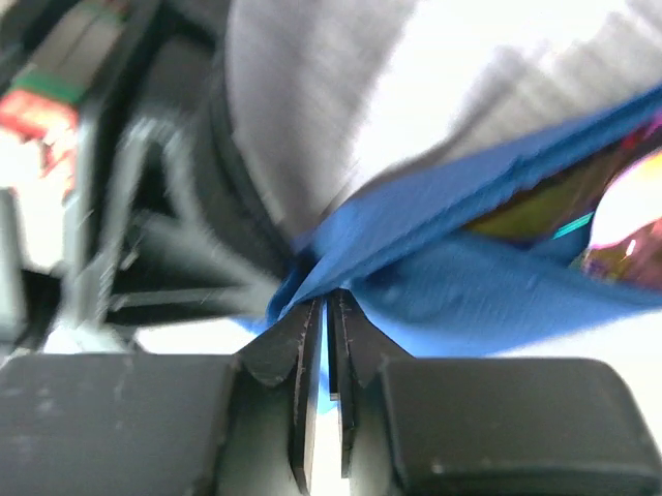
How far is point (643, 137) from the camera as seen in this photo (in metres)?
0.092

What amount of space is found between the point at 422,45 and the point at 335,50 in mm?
28

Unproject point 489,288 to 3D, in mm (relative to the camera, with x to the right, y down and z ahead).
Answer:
(47, 12, 120)

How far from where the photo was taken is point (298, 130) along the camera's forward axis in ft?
0.475

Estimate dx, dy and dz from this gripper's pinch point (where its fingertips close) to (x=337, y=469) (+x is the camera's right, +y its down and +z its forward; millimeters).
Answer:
(6, 120, 100)

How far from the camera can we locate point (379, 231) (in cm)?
11.8

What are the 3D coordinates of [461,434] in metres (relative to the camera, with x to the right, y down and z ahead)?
(0.010, 0.014, 0.031)

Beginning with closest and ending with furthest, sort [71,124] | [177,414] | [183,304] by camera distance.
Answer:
[177,414]
[71,124]
[183,304]

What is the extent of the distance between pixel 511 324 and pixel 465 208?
0.129 feet

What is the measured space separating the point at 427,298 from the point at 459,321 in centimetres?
1.2

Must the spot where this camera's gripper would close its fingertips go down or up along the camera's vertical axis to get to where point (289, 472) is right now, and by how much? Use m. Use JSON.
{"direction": "down", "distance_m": 0.025}

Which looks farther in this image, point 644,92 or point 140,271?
point 140,271

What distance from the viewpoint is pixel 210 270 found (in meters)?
0.134

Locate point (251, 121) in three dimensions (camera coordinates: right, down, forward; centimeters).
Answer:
(-3.1, -4.8, 15.4)

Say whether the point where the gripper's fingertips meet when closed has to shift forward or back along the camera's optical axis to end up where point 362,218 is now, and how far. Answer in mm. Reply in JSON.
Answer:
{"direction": "back", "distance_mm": 20}

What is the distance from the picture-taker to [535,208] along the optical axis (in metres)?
0.111

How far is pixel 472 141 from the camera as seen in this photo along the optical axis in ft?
0.375

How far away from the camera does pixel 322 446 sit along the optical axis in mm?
246

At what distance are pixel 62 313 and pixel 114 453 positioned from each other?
110mm

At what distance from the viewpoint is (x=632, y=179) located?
96mm

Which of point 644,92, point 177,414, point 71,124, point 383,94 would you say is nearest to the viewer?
point 177,414

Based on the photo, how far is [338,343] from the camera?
9.3 cm

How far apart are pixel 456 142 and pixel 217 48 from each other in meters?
0.069

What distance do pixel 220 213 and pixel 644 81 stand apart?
0.103 m

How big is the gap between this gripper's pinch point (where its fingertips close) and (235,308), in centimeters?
3.6

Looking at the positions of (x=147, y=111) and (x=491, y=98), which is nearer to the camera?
(x=147, y=111)

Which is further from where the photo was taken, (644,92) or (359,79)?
(359,79)
